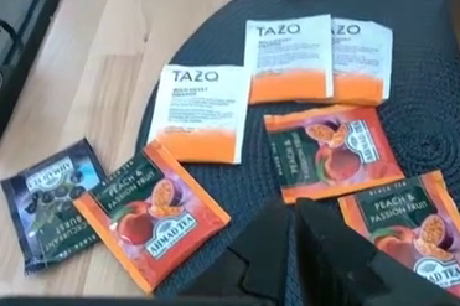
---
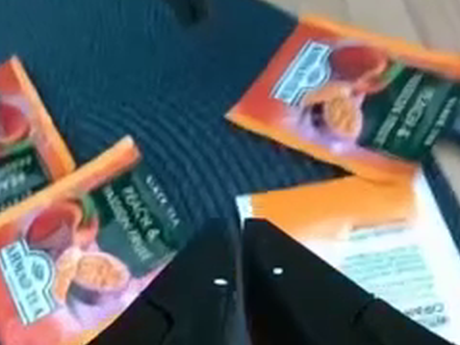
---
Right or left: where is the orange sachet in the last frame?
right
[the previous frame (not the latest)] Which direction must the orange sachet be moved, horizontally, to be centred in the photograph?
right
